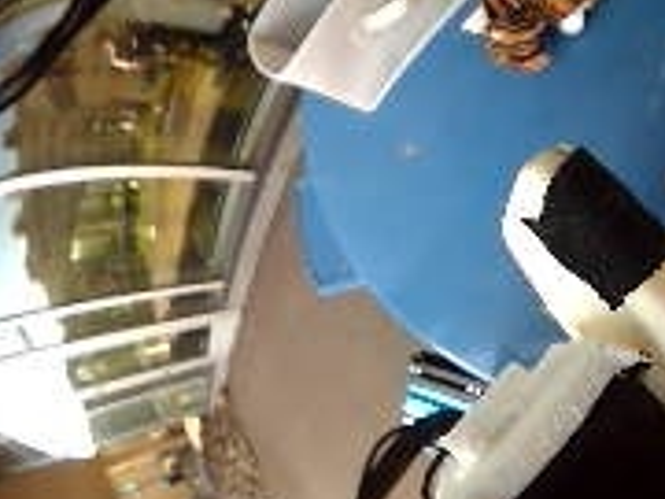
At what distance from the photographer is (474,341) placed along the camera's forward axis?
30.2 cm

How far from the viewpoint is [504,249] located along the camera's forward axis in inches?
10.93

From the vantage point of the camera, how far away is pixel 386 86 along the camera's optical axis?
404 mm

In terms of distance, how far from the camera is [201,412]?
3970mm

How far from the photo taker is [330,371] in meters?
1.788

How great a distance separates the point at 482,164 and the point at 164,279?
2.536 metres

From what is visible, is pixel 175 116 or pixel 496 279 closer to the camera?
pixel 496 279

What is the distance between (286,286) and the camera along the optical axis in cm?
214.9

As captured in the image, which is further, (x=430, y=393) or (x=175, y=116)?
(x=175, y=116)

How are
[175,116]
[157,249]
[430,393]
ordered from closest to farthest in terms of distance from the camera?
[430,393]
[175,116]
[157,249]

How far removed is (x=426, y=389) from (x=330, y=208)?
0.356 metres

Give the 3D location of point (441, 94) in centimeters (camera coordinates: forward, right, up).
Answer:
(34.0, 13.3, 21.5)

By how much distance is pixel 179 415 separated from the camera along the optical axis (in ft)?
12.176

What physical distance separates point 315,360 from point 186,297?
142.9 cm

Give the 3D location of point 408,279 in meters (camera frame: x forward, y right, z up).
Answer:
(0.384, 0.105, -0.040)

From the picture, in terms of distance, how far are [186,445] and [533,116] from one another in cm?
776.9

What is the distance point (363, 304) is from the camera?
153.4cm

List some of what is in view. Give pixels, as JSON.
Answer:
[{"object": "clear plastic container", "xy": [371, 5]}]
